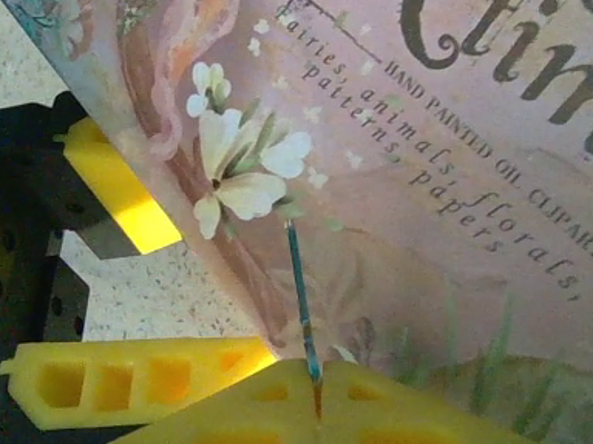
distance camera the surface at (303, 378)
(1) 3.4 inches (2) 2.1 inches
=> (1) 3.4 inches
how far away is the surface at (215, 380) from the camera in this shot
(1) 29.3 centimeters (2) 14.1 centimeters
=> (2) 14.1 centimeters
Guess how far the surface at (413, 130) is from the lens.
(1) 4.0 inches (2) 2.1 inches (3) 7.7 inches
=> (1) 4.0 inches
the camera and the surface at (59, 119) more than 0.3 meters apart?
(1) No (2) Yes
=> (1) No
